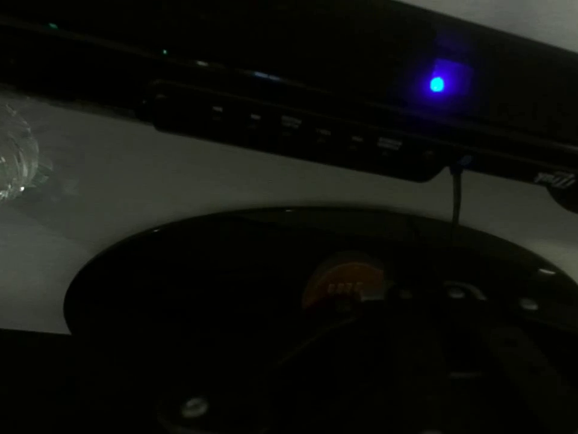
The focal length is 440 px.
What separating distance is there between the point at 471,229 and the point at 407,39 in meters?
0.16

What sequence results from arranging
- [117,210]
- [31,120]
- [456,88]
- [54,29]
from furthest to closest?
[117,210]
[31,120]
[456,88]
[54,29]

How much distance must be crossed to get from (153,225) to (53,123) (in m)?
0.08

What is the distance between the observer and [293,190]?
0.908 ft

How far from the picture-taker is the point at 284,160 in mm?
266

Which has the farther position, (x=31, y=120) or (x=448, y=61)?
(x=31, y=120)

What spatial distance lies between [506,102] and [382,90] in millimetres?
54

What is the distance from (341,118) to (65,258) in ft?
0.73

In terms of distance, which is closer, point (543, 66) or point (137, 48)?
point (137, 48)

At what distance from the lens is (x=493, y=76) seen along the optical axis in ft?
0.58

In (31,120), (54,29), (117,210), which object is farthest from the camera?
(117,210)

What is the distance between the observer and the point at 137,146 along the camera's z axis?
260 millimetres

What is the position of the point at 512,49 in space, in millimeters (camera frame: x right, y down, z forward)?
(97, -72, 184)

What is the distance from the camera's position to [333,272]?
26.8 centimetres

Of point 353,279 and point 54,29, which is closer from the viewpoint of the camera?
point 54,29

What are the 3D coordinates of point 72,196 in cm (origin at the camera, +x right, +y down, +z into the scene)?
(-12.8, -1.2, 27.6)

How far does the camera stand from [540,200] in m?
0.28

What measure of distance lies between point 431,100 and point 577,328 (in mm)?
98

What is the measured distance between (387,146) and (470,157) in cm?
3.5

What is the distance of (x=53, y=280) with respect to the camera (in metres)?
0.31

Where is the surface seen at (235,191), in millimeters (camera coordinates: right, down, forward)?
(-33, -15, 277)

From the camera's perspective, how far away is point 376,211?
0.28m

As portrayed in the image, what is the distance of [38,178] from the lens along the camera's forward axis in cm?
26.9
